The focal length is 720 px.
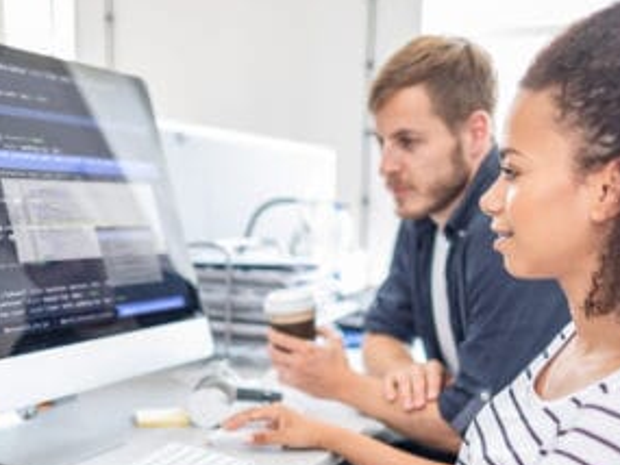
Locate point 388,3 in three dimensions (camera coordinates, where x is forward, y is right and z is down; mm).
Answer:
(3122, 324, -973)

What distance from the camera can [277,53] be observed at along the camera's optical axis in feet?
11.0

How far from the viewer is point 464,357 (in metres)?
1.12

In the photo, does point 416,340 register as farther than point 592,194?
Yes

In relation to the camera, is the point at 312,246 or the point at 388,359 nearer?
the point at 388,359

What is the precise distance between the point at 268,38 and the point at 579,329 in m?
2.81

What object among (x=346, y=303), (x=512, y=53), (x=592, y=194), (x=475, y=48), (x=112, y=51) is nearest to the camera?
(x=592, y=194)

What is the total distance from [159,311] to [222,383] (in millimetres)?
136

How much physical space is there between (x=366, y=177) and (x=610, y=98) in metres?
2.54

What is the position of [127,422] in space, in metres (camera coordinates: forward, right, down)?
(0.96, -0.25, 0.26)

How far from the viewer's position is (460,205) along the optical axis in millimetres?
1255

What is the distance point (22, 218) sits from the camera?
0.78 metres

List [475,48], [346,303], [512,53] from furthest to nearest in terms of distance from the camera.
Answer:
[512,53] > [346,303] > [475,48]

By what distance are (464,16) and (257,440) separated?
2.60 m

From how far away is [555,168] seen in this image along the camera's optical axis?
0.68 m

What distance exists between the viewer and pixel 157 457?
791mm

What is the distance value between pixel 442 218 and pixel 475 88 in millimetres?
236

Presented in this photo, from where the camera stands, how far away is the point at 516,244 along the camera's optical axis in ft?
2.37

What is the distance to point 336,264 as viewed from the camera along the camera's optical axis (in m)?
1.86

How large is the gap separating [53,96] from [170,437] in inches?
17.9

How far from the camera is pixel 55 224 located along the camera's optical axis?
0.83 metres

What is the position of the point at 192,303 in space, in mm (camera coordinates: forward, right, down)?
(1083, -179, 107)

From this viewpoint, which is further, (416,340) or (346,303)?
(346,303)
